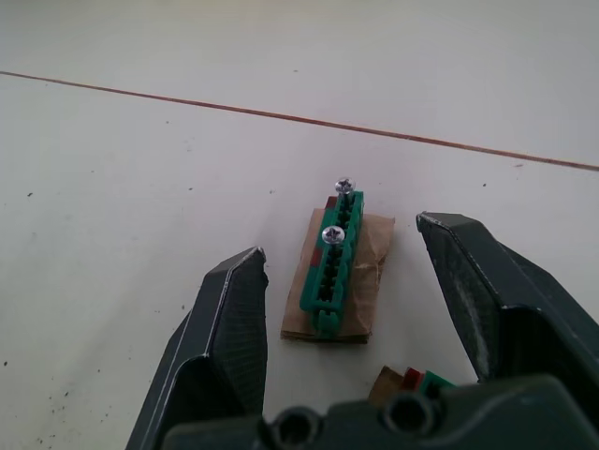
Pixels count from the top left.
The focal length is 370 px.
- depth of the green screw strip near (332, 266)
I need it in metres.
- Approx. 0.095 metres
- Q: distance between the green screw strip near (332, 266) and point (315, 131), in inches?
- Approx. 2.9 inches
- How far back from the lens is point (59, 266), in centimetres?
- Approx. 13.2 centimetres
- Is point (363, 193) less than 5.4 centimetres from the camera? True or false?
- False
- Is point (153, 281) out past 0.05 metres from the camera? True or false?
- True
